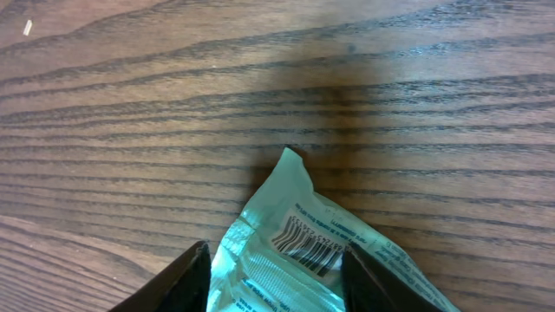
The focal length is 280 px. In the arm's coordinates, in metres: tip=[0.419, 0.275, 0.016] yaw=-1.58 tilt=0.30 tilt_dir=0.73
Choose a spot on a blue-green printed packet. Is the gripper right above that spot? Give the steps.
Blue-green printed packet: pixel (276, 263)
Spot straight below the gripper: (279, 243)
Error right in the picture: about -0.001 m
Error up in the picture: about -0.006 m
Picture right, in the arm's axes = (cos(yaw), sin(yaw)) = (cos(-1.58), sin(-1.58)) = (-0.009, -1.000)
Picture up, in the arm's axes = (-sin(yaw), cos(yaw)) = (1.000, -0.009)
Move = error right * picture right + error up * picture up = -0.001 * (-0.009, -1.000) + (-0.006) * (1.000, -0.009) = (-0.006, 0.001) m
Target = tip + move = (0.419, 0.275) + (-0.006, 0.001) = (0.413, 0.276) m
Length of the move = sqrt((-0.006)^2 + 0.001^2) = 0.006 m
Lined up (within 0.02 m)? 0.006 < 0.02, so yes
